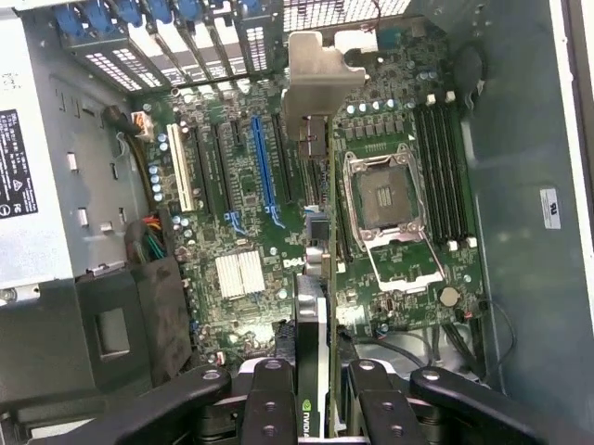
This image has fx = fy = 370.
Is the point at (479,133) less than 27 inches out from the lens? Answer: yes
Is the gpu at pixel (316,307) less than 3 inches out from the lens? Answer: no
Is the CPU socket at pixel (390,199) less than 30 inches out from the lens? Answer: yes
